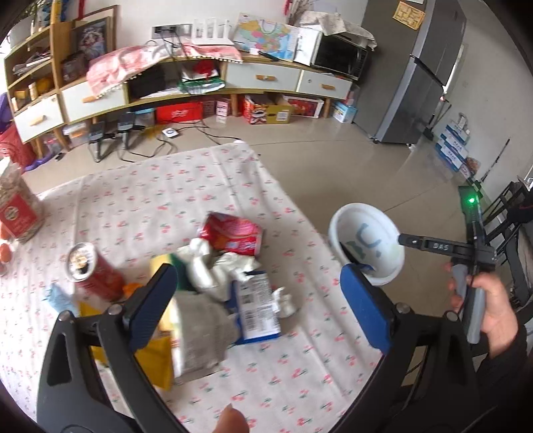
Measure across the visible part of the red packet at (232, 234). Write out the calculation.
Physical size ≈ 7.6 cm
Endpoints: (202, 228), (261, 240)
Apparent size = √((261 - 202)² + (240 - 228)²) = 60 px
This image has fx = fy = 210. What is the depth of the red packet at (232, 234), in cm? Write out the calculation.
Depth = focal length · physical size / apparent size = 210 · 7.6 / 60 = 26.6 cm
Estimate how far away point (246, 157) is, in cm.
43.8
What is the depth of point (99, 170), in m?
0.748
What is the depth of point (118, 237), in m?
0.264
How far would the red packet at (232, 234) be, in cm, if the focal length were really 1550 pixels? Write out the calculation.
Depth = focal length · physical size / apparent size = 1550 · 7.6 / 60 = 196.3 cm
